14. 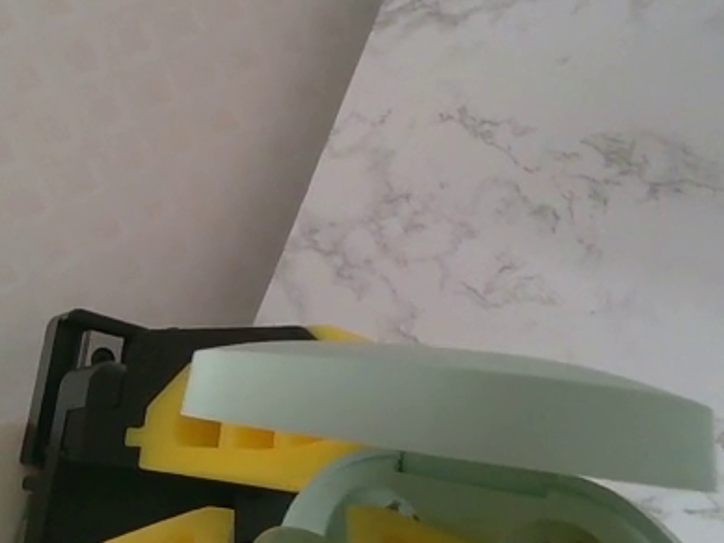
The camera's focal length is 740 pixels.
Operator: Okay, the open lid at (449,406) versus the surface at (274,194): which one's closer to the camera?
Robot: open lid at (449,406)
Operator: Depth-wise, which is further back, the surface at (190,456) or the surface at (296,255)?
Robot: surface at (296,255)
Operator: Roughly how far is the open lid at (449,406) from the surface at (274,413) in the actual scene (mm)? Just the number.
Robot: 18
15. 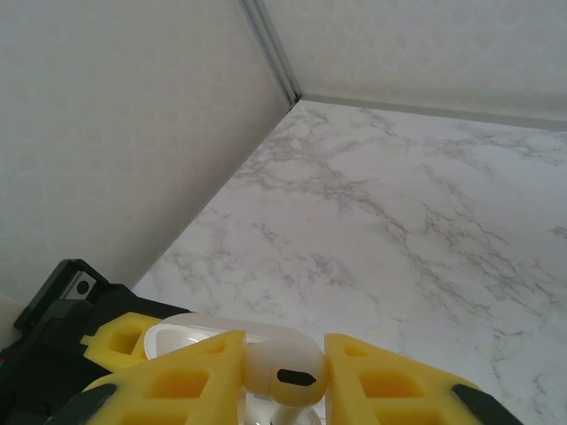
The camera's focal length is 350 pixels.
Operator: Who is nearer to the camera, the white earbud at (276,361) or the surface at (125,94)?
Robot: white earbud at (276,361)
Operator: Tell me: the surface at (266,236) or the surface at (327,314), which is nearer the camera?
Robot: surface at (327,314)
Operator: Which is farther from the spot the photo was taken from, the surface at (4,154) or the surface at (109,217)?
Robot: surface at (109,217)
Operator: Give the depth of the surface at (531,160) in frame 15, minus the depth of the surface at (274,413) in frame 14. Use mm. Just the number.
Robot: 415
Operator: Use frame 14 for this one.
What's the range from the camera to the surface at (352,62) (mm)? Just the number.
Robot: 771
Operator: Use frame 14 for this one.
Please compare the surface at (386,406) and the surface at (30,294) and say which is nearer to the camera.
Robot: surface at (386,406)
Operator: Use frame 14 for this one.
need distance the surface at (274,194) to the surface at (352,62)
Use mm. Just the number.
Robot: 162
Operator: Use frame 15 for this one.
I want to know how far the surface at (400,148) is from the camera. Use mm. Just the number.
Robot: 601
